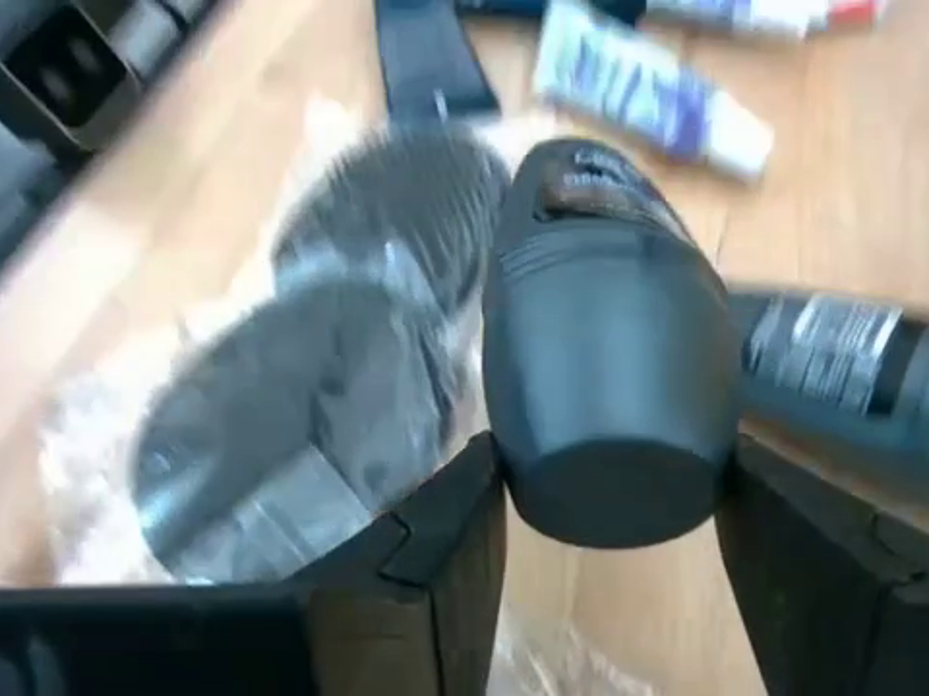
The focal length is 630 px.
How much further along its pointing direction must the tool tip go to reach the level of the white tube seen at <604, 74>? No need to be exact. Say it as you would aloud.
one hundred seventy-three millimetres
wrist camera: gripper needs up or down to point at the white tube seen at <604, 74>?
up
